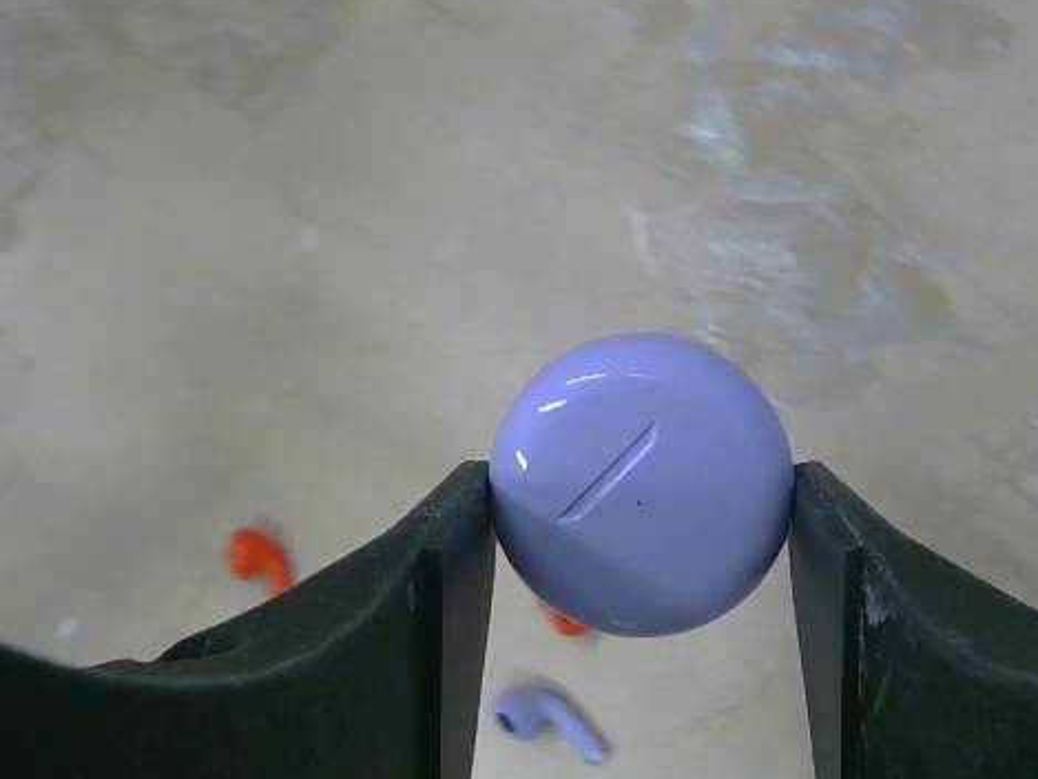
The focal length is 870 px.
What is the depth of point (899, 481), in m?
0.236
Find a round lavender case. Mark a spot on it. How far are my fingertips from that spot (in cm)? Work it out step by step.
Where the fingertips would meet: pixel (645, 480), depth ≈ 15.0 cm
Round lavender case: pixel (640, 459), depth ≈ 13.2 cm
Forward = object depth - fingertip depth = 13.2 - 15.0 = -1.8 cm
Right of the fingertips ≈ -0.1 cm
Down from the fingertips ≈ -0.5 cm
Straight-line distance = √(forward² + right² + down²) = √((-1.8)² + (-0.1)² + (-0.5)²) = 1.9 cm
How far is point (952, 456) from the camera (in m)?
0.234
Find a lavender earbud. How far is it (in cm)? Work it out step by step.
Pixel: (527, 709)
Edges: (495, 701), (601, 735)
Size in the image = √((601 - 495)² + (735 - 701)²) = 111 px
Real size ≈ 3.1 cm
Distance = focal length × real size / size in the image = 870 × 3.1 / 111 = 24.3 cm
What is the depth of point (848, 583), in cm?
10.4
